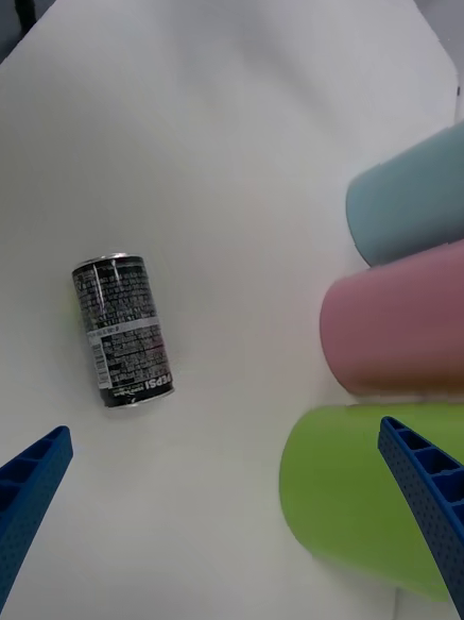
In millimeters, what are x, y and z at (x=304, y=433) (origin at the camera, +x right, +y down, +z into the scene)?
(71, 121, 410)

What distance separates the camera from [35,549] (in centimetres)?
26.9

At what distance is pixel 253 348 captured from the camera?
413mm

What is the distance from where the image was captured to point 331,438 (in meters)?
0.38

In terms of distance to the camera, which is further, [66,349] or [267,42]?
[267,42]

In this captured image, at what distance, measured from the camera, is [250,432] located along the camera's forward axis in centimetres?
39.2

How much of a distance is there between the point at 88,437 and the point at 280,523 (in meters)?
0.21

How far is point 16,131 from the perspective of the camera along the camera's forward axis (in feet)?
1.01

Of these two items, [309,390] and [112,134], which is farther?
[309,390]

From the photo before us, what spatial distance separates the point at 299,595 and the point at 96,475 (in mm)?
245

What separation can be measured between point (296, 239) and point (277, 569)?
1.109 ft

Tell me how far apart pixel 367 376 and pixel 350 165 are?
0.30 m

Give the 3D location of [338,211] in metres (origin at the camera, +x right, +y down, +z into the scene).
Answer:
(0.136, -0.127, 0.540)

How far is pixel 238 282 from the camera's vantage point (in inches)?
16.37

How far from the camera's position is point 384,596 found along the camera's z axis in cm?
47.2

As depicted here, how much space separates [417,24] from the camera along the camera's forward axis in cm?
80.0

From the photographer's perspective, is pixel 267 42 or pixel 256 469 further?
pixel 267 42

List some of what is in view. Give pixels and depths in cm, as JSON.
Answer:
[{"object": "can", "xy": [123, 331], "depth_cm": 28.4}]
